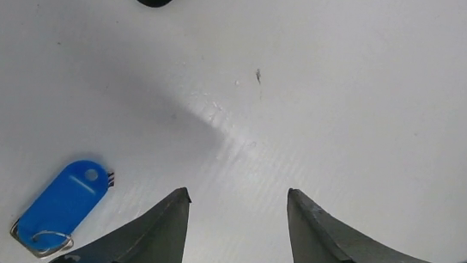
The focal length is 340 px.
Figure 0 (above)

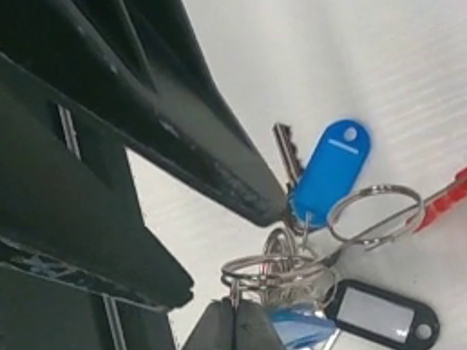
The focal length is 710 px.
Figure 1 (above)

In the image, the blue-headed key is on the right.
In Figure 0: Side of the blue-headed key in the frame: left.
